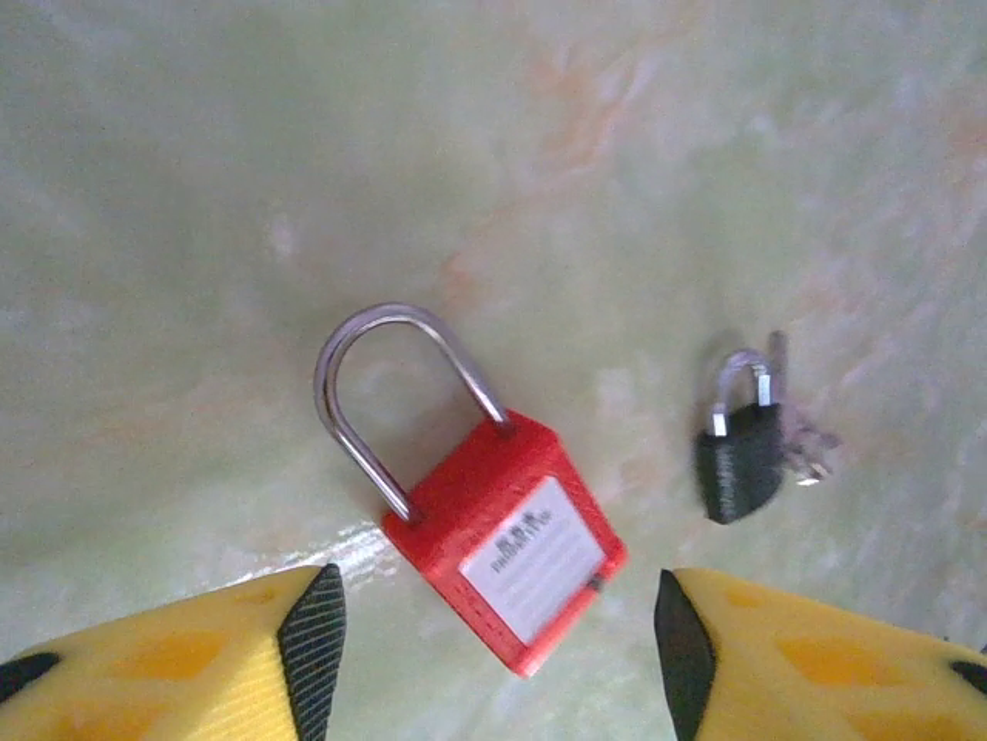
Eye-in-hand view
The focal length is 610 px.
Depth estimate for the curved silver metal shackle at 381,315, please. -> 12.1 cm or so.
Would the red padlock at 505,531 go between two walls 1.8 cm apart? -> no
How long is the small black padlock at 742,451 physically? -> 5.0 cm end to end.
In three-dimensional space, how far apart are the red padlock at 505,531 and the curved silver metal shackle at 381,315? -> I'd say 5.0 cm.
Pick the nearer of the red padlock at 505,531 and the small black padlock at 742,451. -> The red padlock is in front.
